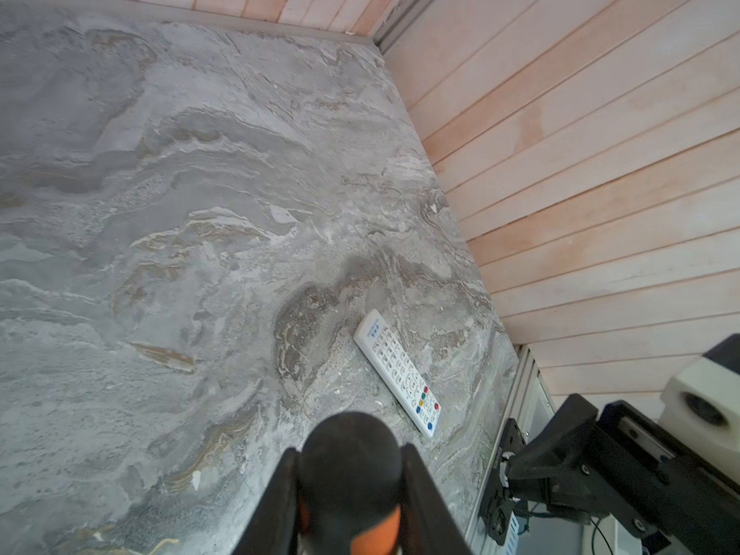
distance camera point (458, 323)
Give it in mm. No need to be exact.
587 millimeters
So how far away from us is point (700, 222) in this picture? Give it in mm. No need to be exact.
563 millimeters
What distance separates point (383, 217) from the camera? Give it in mm. No need to be exact.
501 millimeters
Distance of point (584, 103) from the lens? Give it in mm. No need to be exact.
576 millimeters
Determine whether point (413, 32) is positioned farther from the camera than point (330, 244).
Yes
Not the pixel distance, the real one: how far is point (395, 92) from point (584, 103)? Give it in mm. No need to be exact.
332 millimeters
Camera distance of point (395, 92)? Give it in mm. No need to be exact.
634 millimeters
